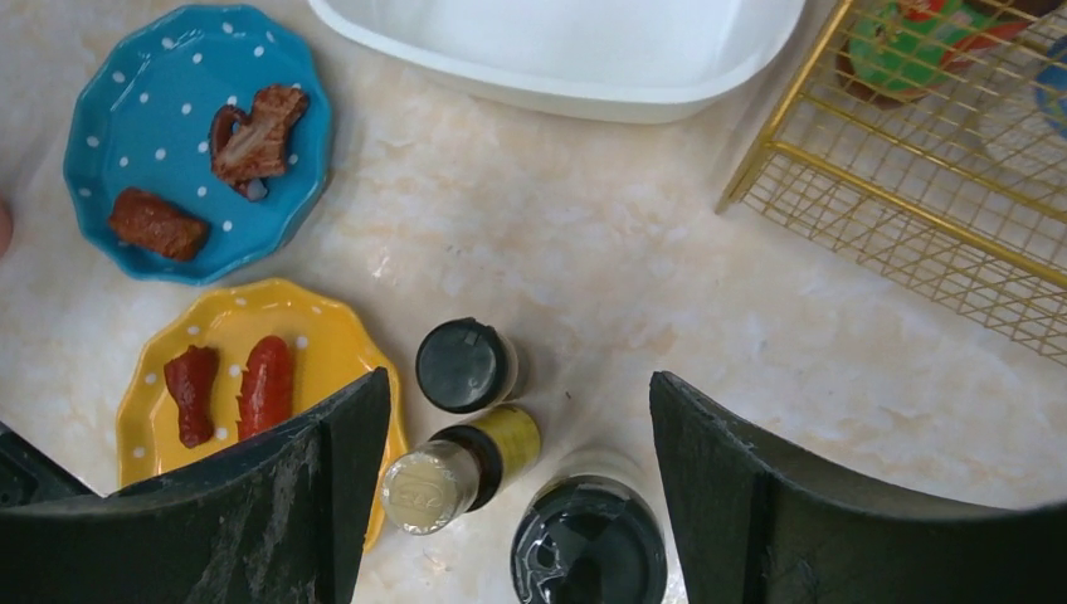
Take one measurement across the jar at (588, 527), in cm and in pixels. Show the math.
Real size ≈ 5.6 cm
Edge pixels: (519, 527), (659, 527)
Apparent size = 659 − 519 = 140 px
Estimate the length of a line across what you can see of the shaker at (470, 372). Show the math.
Real size ≈ 4.0 cm
Edge pixels: (453, 319), (483, 408)
Apparent size = √((483 − 453)² + (408 − 319)²) = 94 px
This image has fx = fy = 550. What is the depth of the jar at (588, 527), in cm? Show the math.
Depth = focal length × real size / apparent size = 550 × 5.6 / 140 = 22.0 cm
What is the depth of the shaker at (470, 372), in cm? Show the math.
Depth = focal length × real size / apparent size = 550 × 4.0 / 94 = 23.4 cm
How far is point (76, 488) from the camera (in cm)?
37.1
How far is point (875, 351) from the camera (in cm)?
30.8
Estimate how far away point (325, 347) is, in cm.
34.7
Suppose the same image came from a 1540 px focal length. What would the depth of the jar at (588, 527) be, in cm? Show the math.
Depth = focal length × real size / apparent size = 1540 × 5.6 / 140 = 61.6 cm
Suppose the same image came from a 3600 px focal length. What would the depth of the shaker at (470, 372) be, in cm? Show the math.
Depth = focal length × real size / apparent size = 3600 × 4.0 / 94 = 153.2 cm
